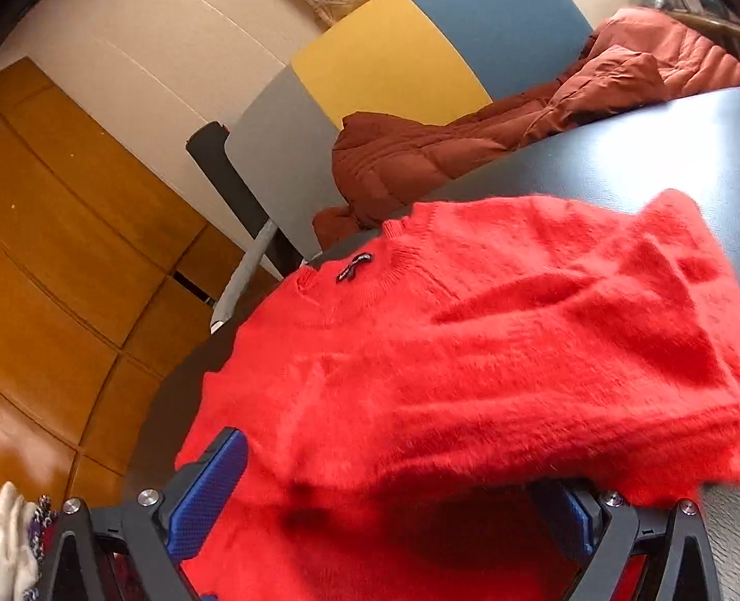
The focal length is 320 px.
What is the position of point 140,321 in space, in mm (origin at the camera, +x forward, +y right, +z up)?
(952, -858, -52)

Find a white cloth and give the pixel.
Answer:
(4,551)

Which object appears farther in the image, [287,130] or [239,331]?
[287,130]

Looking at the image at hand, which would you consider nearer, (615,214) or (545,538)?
(545,538)

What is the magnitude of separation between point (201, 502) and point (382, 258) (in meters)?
0.236

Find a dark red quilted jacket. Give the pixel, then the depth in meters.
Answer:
[431, 146], 0.506 meters

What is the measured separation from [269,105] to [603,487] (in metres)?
1.052

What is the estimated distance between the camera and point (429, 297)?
0.198m

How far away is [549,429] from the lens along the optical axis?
0.071m

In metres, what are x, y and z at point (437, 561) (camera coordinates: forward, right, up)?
(0.101, 0.029, -0.113)

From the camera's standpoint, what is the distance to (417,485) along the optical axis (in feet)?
0.307

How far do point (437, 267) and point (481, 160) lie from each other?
27.8 cm

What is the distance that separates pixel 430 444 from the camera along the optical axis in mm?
96

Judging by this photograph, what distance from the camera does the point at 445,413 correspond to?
0.100 meters

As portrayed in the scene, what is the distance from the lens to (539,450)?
69mm

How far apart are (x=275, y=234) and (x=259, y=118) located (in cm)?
42.1

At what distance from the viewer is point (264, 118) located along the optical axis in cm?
82.0

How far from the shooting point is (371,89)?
27.15 inches

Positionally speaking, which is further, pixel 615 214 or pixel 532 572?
pixel 615 214

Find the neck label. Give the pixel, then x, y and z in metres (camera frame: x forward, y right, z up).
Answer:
(351, 266), at (0.298, -0.017, 0.032)
